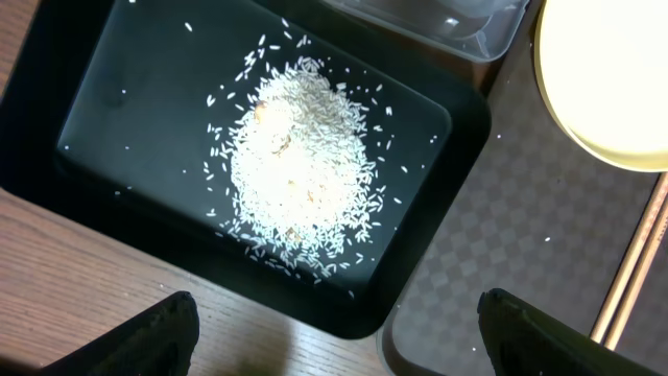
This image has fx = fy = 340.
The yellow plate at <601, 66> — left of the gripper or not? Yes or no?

No

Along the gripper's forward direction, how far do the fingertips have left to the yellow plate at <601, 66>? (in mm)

Roughly 193 mm.

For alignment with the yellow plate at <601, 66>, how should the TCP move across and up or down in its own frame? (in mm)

197 mm to the right and 44 mm up.

